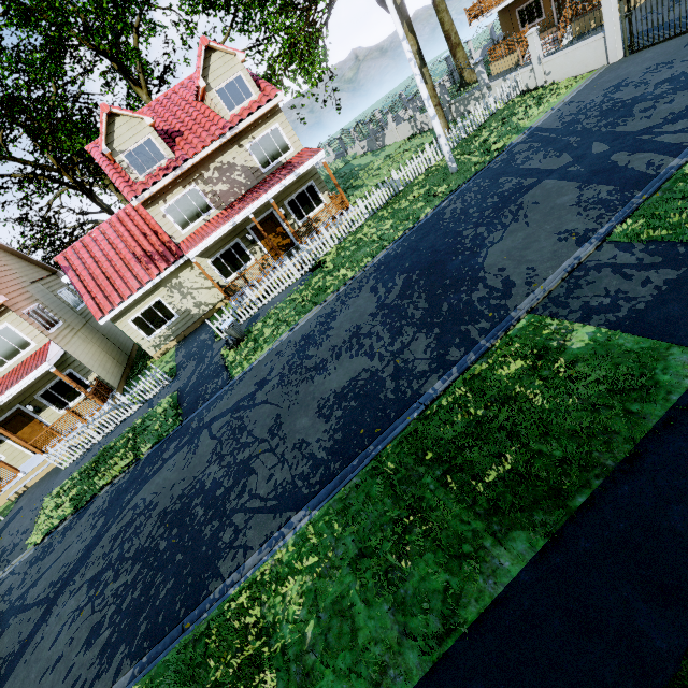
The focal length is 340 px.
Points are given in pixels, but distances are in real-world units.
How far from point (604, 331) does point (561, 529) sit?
3223 millimetres

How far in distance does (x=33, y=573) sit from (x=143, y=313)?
11438 millimetres

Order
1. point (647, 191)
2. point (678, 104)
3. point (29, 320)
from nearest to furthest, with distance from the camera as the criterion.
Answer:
point (647, 191), point (678, 104), point (29, 320)

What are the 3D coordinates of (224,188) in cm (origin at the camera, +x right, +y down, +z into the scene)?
(-581, -754, 1669)

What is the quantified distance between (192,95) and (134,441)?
1655 cm

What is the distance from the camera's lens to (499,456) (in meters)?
4.89

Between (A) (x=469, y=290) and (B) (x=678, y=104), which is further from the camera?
(B) (x=678, y=104)

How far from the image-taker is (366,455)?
6.36 meters

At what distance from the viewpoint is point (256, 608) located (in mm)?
5188

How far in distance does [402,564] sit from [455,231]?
9548 mm

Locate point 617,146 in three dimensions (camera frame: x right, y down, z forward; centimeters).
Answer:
(744, -536, 935)

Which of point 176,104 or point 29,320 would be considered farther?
point 176,104

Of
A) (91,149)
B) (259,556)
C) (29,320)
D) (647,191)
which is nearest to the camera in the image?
(259,556)

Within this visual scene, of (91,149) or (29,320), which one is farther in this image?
(91,149)

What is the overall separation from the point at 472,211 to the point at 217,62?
43.3 ft

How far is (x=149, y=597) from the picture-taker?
6.69m

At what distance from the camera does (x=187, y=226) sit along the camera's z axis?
54.4 feet

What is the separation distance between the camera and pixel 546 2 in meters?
23.2

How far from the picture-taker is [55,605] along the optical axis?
811cm

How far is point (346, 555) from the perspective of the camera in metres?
5.09

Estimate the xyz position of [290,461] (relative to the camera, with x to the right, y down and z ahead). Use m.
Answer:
(-1.13, 2.50, 7.31)

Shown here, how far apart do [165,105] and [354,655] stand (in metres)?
22.5

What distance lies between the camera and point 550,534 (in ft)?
12.8
